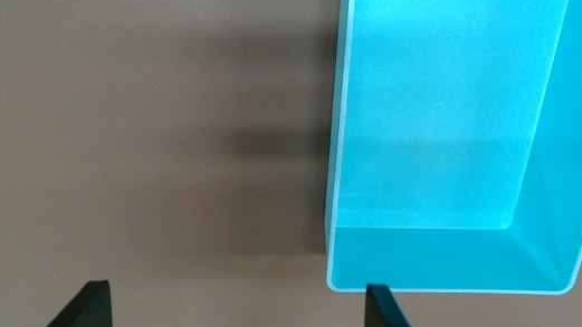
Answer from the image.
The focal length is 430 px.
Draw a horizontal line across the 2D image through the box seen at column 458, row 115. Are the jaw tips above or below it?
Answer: Below.
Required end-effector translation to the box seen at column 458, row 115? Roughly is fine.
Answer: Right by 213 mm, up by 49 mm, forward by 300 mm.
